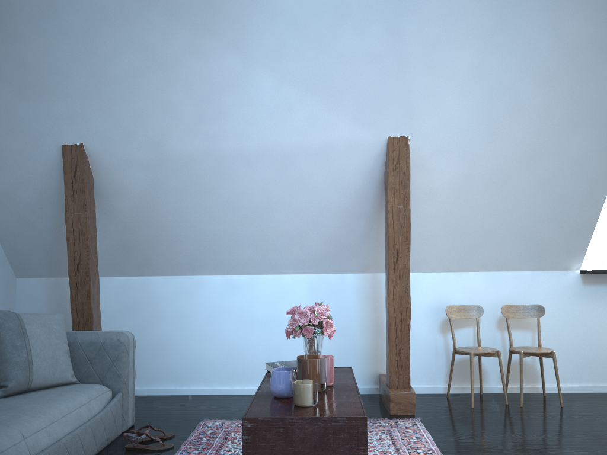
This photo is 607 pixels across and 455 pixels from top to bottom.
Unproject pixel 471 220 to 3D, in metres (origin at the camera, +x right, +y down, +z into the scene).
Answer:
(1.25, -0.06, 3.91)

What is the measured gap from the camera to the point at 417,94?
11.0 feet

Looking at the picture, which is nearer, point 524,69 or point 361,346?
point 524,69

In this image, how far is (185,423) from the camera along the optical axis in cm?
343

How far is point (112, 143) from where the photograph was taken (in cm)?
359

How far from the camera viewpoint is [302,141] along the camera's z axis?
3554mm

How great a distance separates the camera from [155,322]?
168 inches

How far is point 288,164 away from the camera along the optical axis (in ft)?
12.0

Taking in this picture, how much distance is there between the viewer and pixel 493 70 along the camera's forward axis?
3.24 metres

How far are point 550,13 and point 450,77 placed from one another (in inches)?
25.3

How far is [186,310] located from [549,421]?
2.74m

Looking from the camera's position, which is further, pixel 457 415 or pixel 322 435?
pixel 457 415

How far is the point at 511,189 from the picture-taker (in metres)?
3.75

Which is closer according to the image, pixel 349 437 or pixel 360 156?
pixel 349 437

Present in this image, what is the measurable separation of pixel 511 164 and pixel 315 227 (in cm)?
146

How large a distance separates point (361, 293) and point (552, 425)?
5.27ft

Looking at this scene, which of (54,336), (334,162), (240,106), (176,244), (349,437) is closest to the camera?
(349,437)

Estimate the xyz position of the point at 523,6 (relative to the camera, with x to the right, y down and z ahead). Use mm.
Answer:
(1264, -1271, 3025)

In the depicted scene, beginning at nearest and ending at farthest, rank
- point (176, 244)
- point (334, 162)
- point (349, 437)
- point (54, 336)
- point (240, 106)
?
point (349, 437)
point (54, 336)
point (240, 106)
point (334, 162)
point (176, 244)

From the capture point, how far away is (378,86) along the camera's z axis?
10.9ft

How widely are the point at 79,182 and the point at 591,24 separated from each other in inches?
133

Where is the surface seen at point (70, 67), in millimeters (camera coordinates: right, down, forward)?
(-1452, -1001, 3281)

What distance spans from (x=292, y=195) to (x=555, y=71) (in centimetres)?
187
